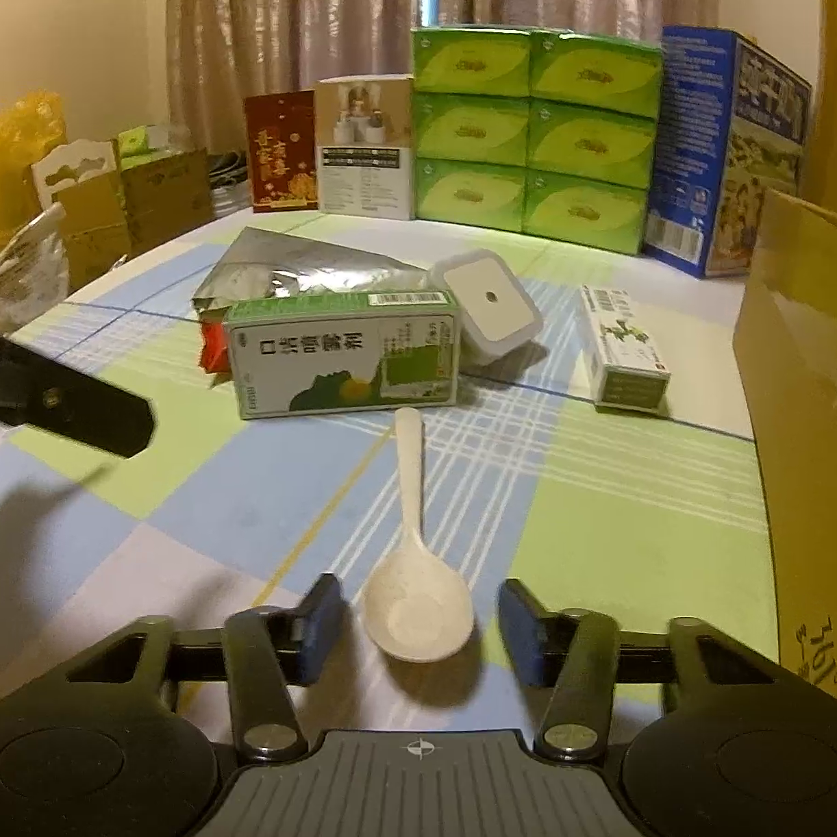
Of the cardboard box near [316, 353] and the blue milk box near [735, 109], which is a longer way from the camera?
The blue milk box
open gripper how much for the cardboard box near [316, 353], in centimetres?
Approx. 6 centimetres
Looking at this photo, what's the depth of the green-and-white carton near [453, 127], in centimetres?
Approx. 46 centimetres
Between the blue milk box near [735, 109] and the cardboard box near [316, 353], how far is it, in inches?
Approx. 18 inches
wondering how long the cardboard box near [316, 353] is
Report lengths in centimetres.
Approx. 11 centimetres
